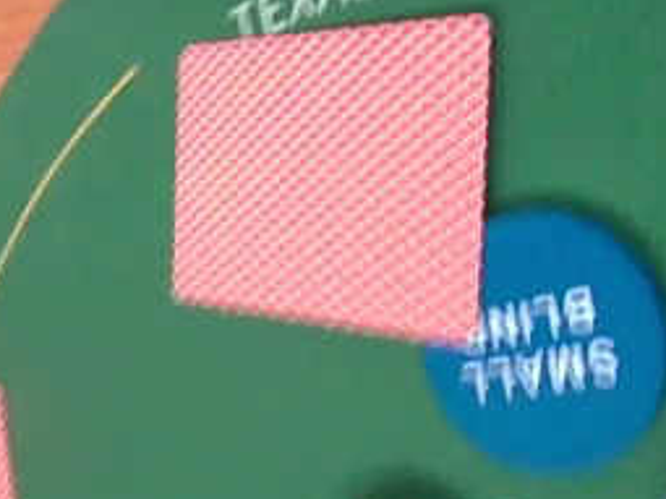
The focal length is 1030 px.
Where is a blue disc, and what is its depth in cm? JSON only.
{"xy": [557, 382], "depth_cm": 18.4}
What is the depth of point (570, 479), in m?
0.19
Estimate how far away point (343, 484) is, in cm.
22.3
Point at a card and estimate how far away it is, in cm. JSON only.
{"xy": [333, 147], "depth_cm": 22.3}
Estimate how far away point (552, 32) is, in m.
0.19
